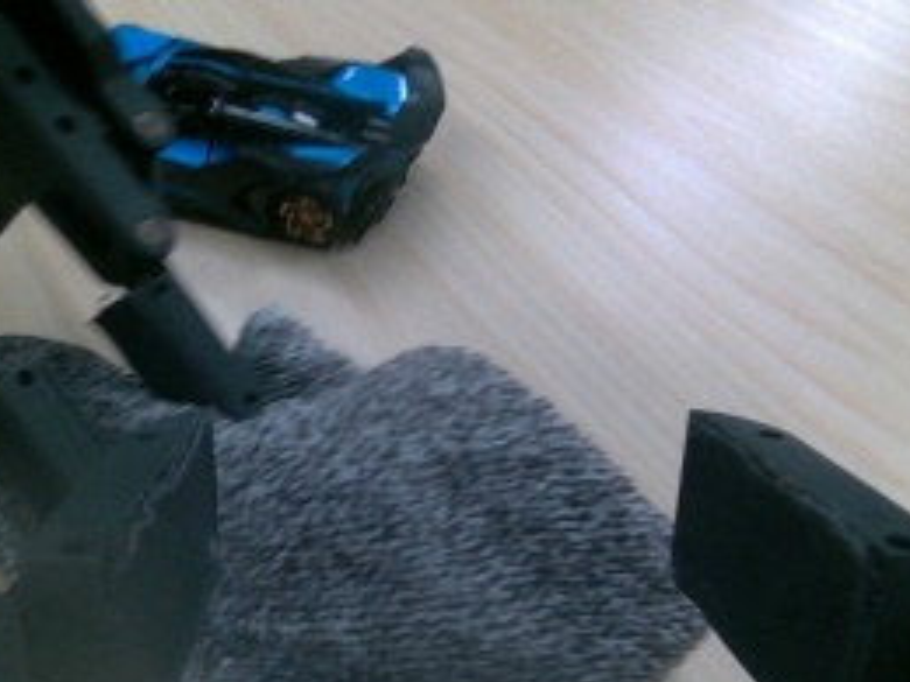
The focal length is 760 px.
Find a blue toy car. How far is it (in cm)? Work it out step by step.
Position in the image: (306, 131)
Edges: (264, 235), (278, 61)
Span in pixels = √((278 − 264)² + (235 − 61)²) = 175 px
True span ≈ 5.6 cm
Distance from the camera = focal length × true span ÷ span in pixels = 760 × 5.6 ÷ 175 = 24.3 cm
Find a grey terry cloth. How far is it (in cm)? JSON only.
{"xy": [449, 620], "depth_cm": 12.8}
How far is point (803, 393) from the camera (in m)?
0.209
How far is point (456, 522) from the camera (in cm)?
13.1
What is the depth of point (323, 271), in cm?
23.5
